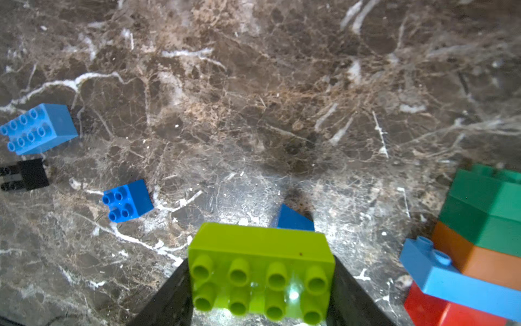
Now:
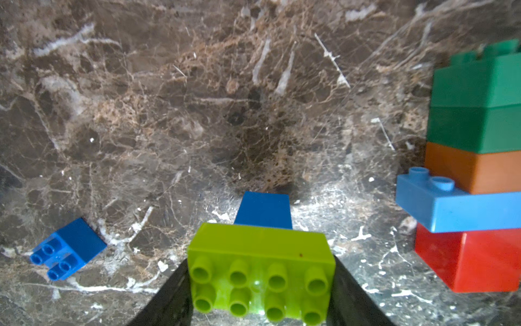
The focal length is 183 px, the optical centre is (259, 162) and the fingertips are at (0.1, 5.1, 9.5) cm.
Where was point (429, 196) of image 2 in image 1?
[428, 263]
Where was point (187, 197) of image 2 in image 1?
[232, 193]
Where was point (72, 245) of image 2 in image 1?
[134, 200]
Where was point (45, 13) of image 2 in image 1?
[181, 30]
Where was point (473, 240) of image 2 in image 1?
[454, 312]
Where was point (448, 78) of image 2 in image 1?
[467, 179]
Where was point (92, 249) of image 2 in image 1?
[144, 207]
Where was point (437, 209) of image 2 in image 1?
[431, 276]
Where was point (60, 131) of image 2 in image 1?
[156, 112]
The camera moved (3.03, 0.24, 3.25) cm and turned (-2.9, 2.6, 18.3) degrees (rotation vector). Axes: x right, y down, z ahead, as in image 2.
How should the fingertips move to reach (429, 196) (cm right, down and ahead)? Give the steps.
Match in image 1: (428, 263)
Lens distortion: small
Corrected for the turn = (428, 263) rotated by (2.9, -2.6, -18.3) degrees = (430, 195)
Disparity in x = 430 - 429 = 1 px, too small to triangulate
Estimated depth ≈ 9.6 cm
Right of the camera = (x - centre x) · depth / focal length = (429 - 259) · 9.6 / 183 = 8.9 cm
Down from the camera = (y - centre y) · depth / focal length = (196 - 162) · 9.6 / 183 = 1.8 cm
Offset = (right, down, depth) - fingertips = (8.9, 1.8, 9.6) - (0.1, 5.1, 9.5) = (8.8, -3.3, 0.1) cm
Would the fingertips close on that exact spot? no
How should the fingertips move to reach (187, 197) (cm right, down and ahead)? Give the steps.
Match in image 1: (232, 193)
Lens distortion: small
Corrected for the turn = (232, 193) rotated by (2.9, -2.6, -18.3) degrees = (234, 192)
Disparity in x = 234 - 187 = 47 px
Pixels from centre = 234 - 259 = -25 px
Depth = (focal length · move right - pixels from centre · move ahead) / disparity = (183 · 3.03 - (-25) · 3.25) / 47 = (554.49 - (-81.25)) / 47 = 635.74 / 47 = 13.5 cm
Right of the camera ≈ -5.4 cm
Down from the camera ≈ 2.4 cm
Offset = (right, down, depth) - fingertips = (-5.4, 2.4, 13.5) - (0.1, 5.1, 9.5) = (-5.5, -2.7, 4.0) cm
Would the fingertips close on that exact spot? no
